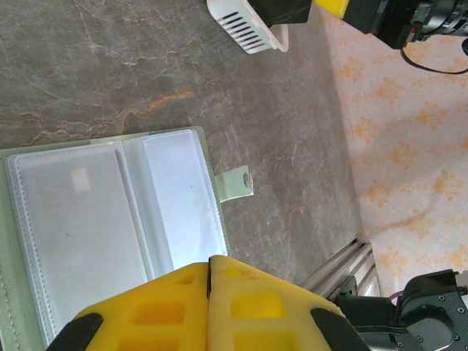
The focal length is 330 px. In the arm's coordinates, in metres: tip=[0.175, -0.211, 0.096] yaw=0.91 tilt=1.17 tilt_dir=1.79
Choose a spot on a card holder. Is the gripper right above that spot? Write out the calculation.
Card holder: at (73, 227)
Where the gripper would land: (62, 273)
Offset right in the picture ≈ 0.002 m
Offset up in the picture ≈ 0.020 m
Picture right, in the arm's axes = (cos(yaw), sin(yaw)) = (cos(0.91), sin(0.91)) = (0.614, 0.790)
Picture up, in the arm's axes = (-sin(yaw), cos(yaw)) = (-0.790, 0.614)
Move = offset right × picture right + offset up × picture up = 0.002 × (0.614, 0.790) + 0.020 × (-0.790, 0.614) = (-0.015, 0.014) m
New position = tip + move = (0.175, -0.211) + (-0.015, 0.014) = (0.160, -0.197) m
Distance to move = √((-0.015)² + 0.014²) = 0.021 m
Lined up (within 0.02 m)? 0.021 ≥ 0.02, so no
